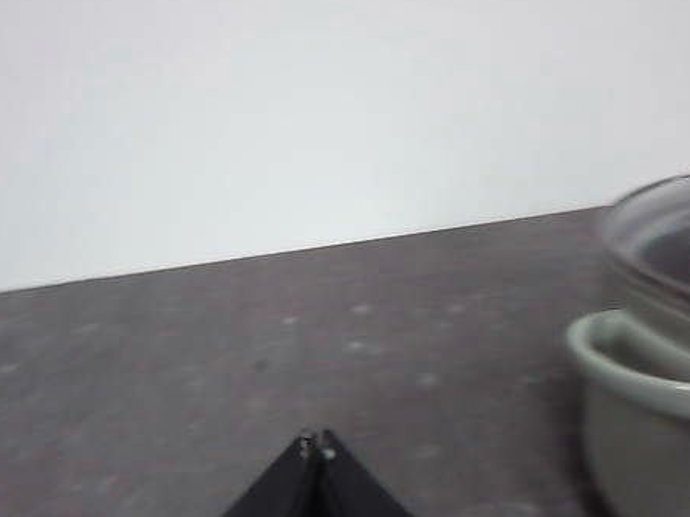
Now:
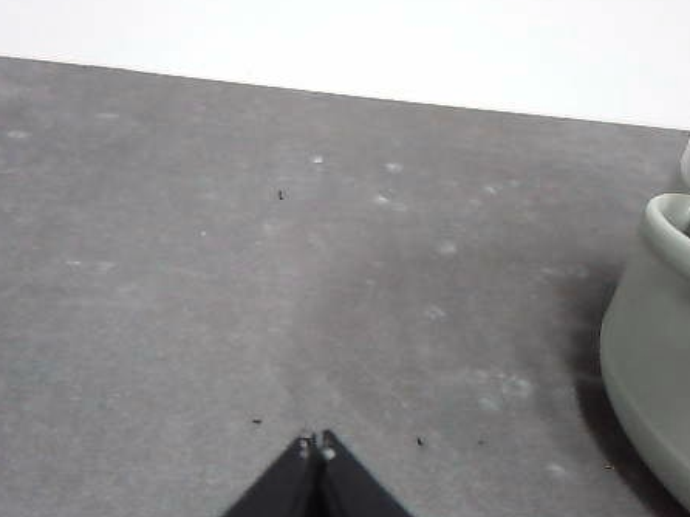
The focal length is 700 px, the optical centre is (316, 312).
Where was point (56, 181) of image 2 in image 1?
[50, 407]
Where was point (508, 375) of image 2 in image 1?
[511, 502]
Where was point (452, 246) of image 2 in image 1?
[431, 377]
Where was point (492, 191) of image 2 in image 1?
[458, 310]
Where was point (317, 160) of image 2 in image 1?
[289, 321]
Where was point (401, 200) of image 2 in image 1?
[374, 341]
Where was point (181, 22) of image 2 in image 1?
[141, 224]
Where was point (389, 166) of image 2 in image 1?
[356, 309]
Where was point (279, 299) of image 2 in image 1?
hidden
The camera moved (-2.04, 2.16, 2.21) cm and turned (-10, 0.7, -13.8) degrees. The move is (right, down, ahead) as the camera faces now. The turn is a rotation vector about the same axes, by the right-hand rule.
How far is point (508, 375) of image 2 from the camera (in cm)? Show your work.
Match in image 1: (511, 502)
Lens distortion: small
With the camera's turn undone = (511, 502) rotated by (10, -0.7, 13.8) degrees = (460, 414)
Shift in x = 460 - 508 = -48 px
Pixels from centre = 460 - 316 = 144 px
Depth = (focal length * move right - pixels from centre * move ahead) / shift = (700 * (-2.04) - 144 * 2.21) / (-48) = (-1428 - 318.24) / (-48) = -1746.24 / (-48) = 36.4 cm
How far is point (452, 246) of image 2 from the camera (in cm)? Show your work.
Match in image 1: (431, 377)
Lens distortion: small
With the camera's turn undone = (431, 377) rotated by (10, -0.7, 13.8) degrees = (418, 280)
Shift in x = 418 - 452 = -34 px
Pixels from centre = 418 - 316 = 102 px
Depth = (focal length * move right - pixels from centre * move ahead) / shift = (700 * (-2.04) - 102 * 2.21) / (-34) = (-1428 - 225.42) / (-34) = -1653.42 / (-34) = 48.6 cm
